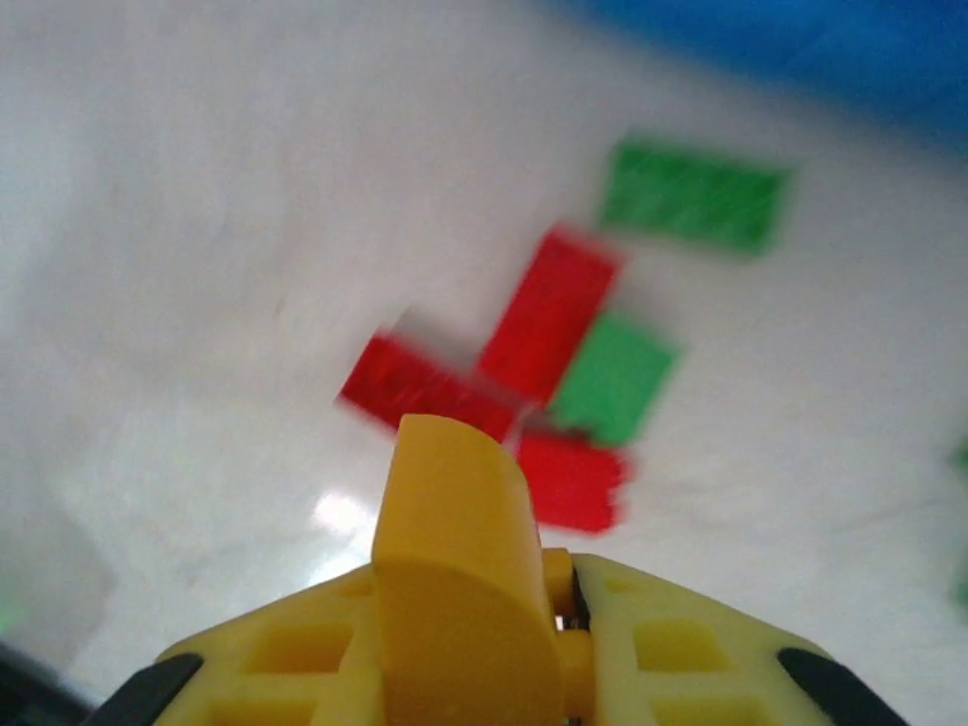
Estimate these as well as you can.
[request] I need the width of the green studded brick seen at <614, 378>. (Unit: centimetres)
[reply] roughly 3 centimetres
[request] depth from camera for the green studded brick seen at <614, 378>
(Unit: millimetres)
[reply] Maybe 210 millimetres.
